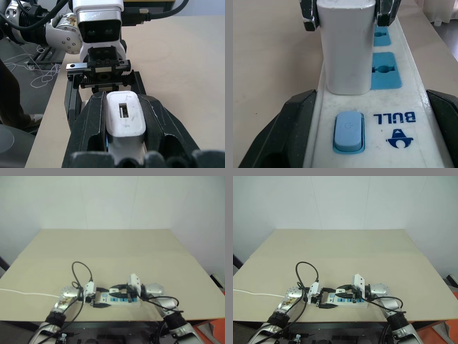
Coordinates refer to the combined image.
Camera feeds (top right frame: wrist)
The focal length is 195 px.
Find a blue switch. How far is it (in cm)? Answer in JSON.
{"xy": [349, 132], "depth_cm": 7.6}
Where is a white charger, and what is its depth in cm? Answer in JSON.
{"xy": [346, 43], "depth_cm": 7.3}
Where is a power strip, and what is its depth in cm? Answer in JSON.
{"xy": [391, 127], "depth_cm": 7.6}
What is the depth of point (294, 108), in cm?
7.9
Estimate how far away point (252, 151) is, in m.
0.063
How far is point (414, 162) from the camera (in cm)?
7.0
